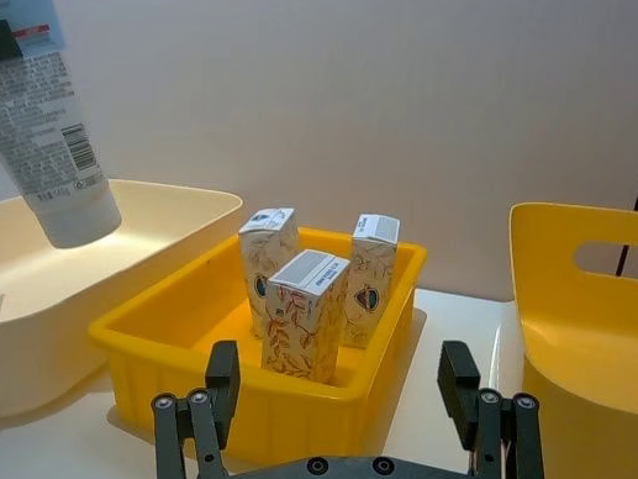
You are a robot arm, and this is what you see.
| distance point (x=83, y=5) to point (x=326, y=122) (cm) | 32 |
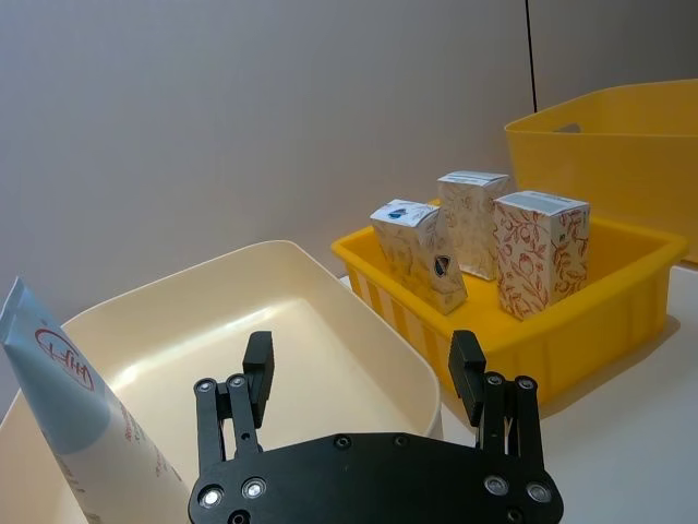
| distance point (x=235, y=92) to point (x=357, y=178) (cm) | 16 |
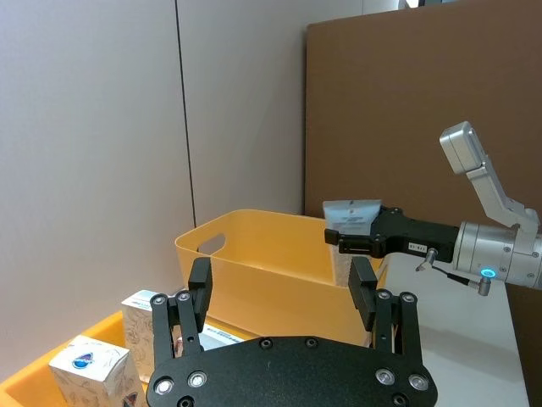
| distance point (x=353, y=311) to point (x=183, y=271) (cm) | 26 |
